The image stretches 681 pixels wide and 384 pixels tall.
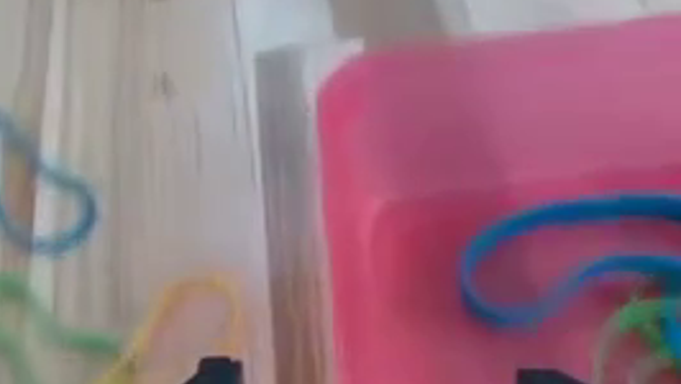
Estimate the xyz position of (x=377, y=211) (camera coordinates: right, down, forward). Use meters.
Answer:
(0.013, 0.007, 0.294)

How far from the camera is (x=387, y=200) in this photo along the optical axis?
29.5cm

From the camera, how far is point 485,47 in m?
0.253

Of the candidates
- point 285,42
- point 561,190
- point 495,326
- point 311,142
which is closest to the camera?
point 495,326

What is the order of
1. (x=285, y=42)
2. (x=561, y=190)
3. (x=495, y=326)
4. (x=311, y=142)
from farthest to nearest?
(x=285, y=42), (x=311, y=142), (x=561, y=190), (x=495, y=326)

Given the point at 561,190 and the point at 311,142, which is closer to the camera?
the point at 561,190

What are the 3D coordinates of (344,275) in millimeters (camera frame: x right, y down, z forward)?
(1, 28, 276)

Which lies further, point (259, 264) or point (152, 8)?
point (152, 8)

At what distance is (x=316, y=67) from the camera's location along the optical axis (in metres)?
0.331

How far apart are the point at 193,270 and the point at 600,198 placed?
0.460 ft

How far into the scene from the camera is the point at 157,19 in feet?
1.158

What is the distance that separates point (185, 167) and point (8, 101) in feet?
0.280

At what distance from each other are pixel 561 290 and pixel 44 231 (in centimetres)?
18.4

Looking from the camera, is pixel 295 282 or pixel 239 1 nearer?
pixel 295 282

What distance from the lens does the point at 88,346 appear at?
10.85 inches

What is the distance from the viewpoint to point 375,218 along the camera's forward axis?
0.292 m

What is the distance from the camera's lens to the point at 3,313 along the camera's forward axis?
0.285m

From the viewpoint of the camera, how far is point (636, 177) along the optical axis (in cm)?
29.0

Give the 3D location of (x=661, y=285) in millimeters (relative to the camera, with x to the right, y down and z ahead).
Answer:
(102, 30, 267)

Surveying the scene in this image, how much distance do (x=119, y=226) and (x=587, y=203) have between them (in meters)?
0.164

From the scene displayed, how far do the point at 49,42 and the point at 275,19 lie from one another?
0.096m

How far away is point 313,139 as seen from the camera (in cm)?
31.3

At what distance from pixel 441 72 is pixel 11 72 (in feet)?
0.622
